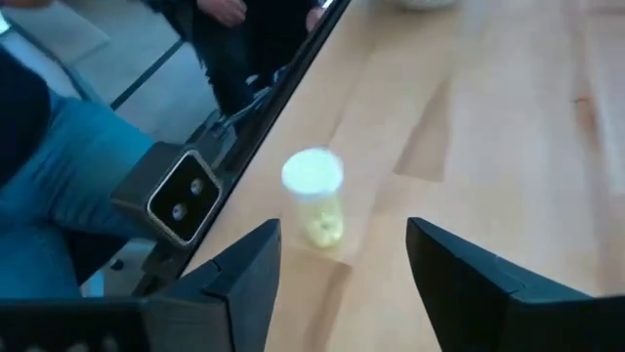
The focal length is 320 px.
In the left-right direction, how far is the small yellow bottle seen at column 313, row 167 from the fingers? 13 mm to the left
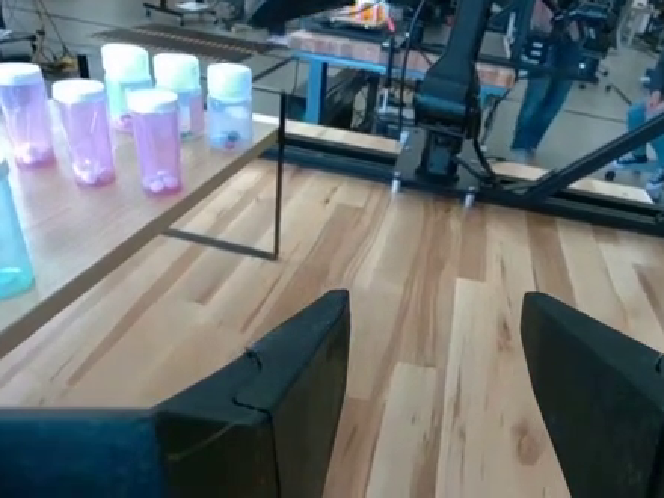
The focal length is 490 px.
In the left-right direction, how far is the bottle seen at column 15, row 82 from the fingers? 240 mm to the left
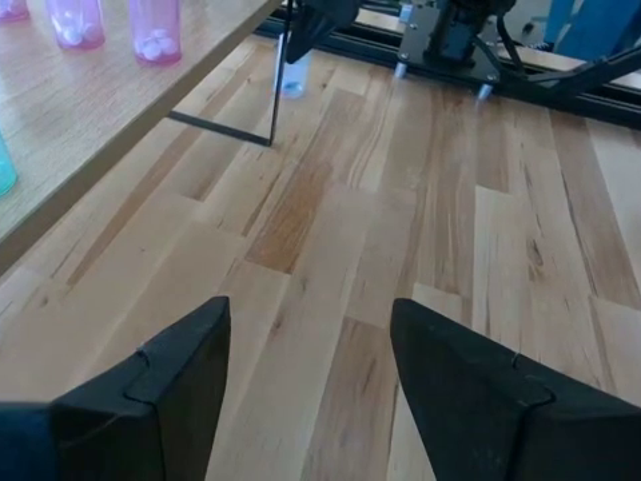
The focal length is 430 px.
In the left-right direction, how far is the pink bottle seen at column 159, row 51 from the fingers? 68 mm to the left
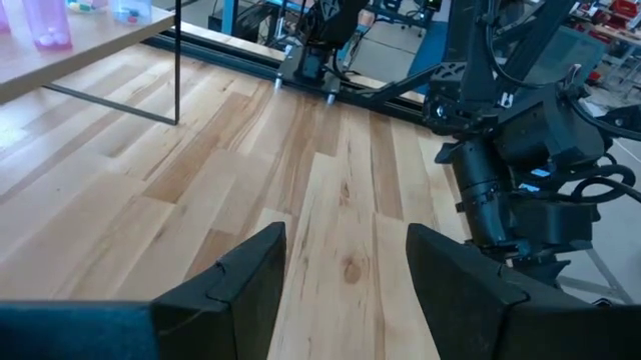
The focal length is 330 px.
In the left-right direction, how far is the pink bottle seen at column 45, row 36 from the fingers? 211 mm to the left
